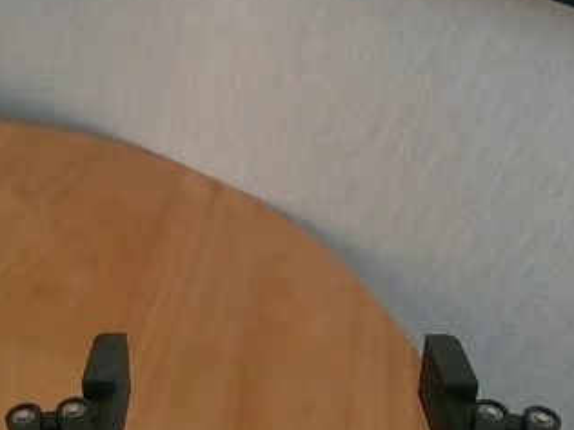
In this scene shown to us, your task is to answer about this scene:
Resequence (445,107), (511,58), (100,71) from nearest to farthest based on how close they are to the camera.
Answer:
(511,58), (445,107), (100,71)

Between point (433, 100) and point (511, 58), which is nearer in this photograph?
point (511, 58)

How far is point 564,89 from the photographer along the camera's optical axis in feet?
1.60

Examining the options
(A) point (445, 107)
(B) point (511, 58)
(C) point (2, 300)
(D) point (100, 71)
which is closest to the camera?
(C) point (2, 300)

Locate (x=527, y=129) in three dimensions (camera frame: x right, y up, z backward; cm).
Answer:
(16.6, 6.0, -50.9)

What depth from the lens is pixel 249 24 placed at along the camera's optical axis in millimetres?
542

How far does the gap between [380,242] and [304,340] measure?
0.14m

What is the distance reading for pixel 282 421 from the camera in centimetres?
42.9

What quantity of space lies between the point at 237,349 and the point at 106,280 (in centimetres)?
10.1

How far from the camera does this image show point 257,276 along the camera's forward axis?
0.53 meters

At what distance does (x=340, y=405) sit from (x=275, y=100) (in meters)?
0.24

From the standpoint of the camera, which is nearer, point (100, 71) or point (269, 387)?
point (269, 387)

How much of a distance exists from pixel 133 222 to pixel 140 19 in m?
0.17

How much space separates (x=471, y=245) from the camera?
56.9 cm

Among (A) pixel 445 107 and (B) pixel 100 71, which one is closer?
(A) pixel 445 107

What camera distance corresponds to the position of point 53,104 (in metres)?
0.64

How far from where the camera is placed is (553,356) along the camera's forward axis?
23.25 inches

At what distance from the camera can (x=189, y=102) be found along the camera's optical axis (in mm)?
593

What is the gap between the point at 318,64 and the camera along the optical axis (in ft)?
1.77

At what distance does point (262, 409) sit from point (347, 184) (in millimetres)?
212

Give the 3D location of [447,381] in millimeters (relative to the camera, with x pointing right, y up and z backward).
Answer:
(34, -35, -157)

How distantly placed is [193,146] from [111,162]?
0.07m

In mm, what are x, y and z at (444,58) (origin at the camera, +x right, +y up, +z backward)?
(109, 110, -505)
